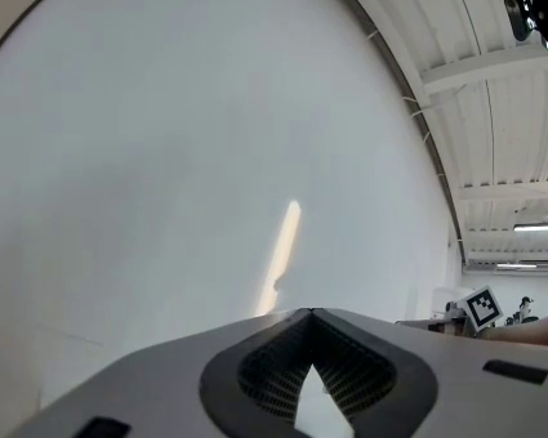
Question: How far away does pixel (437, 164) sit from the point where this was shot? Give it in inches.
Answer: Roughly 66 in.

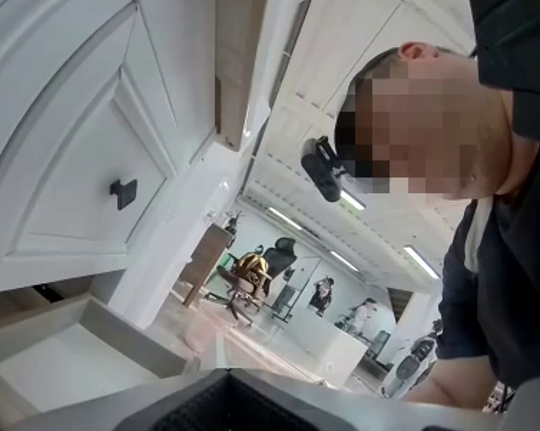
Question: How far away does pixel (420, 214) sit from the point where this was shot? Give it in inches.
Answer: Roughly 141 in.

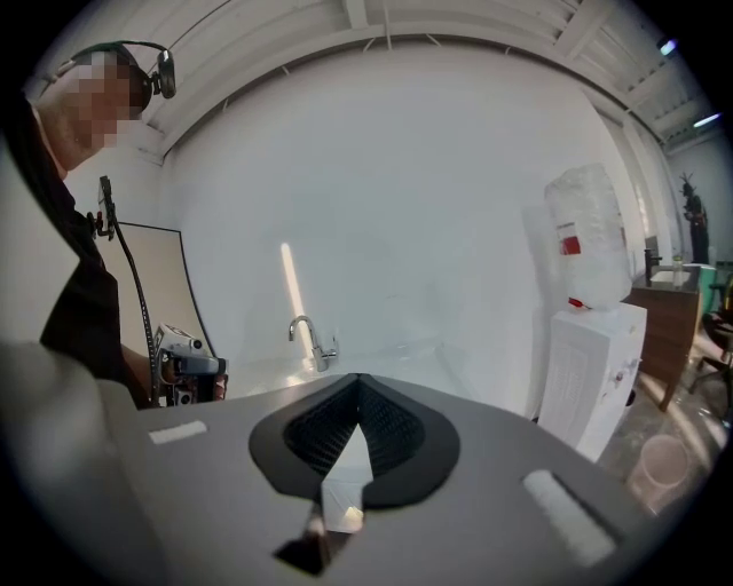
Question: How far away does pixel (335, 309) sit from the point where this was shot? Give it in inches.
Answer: Roughly 30 in.

